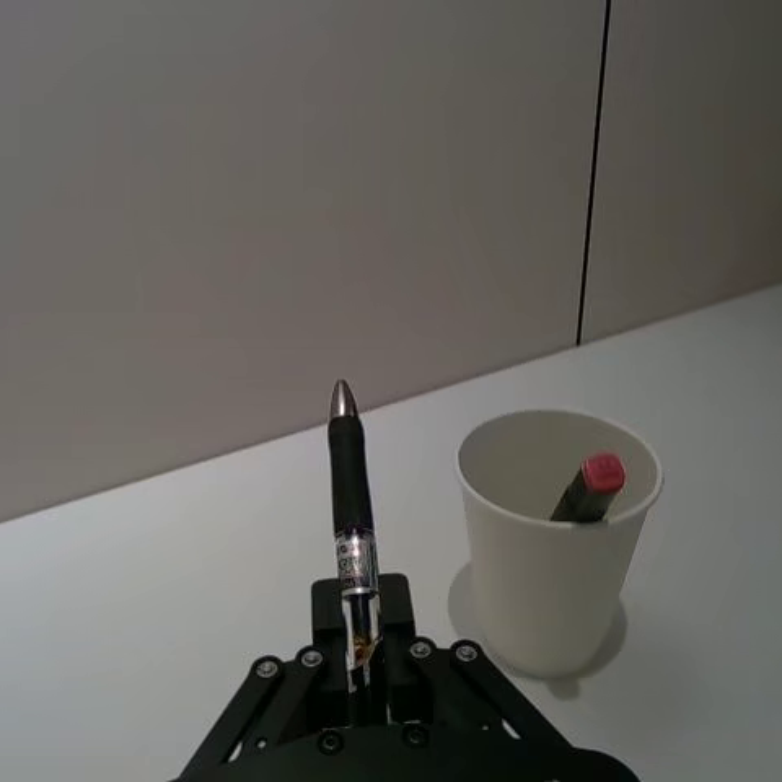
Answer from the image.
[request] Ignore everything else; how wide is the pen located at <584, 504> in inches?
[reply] 0.6 inches
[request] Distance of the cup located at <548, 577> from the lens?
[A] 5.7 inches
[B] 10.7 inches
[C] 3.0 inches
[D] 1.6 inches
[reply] B
